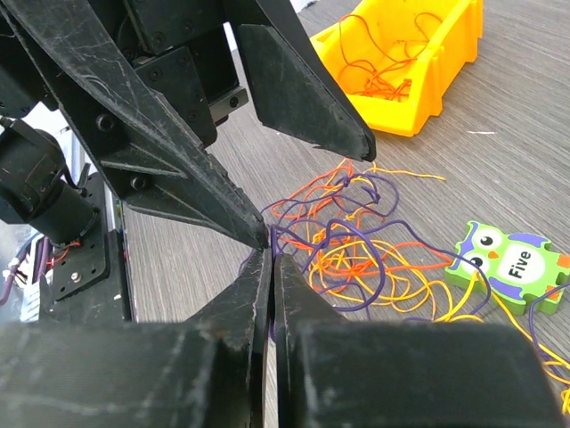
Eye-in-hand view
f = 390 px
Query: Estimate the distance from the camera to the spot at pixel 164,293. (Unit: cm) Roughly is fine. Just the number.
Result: 38
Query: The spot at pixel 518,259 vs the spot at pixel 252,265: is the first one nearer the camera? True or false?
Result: False
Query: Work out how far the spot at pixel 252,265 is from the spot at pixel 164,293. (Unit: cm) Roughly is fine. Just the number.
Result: 28
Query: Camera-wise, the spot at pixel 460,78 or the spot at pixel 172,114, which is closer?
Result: spot at pixel 172,114
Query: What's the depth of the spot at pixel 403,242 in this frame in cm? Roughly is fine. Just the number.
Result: 32
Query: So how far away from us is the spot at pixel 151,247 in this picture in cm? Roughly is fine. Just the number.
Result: 42
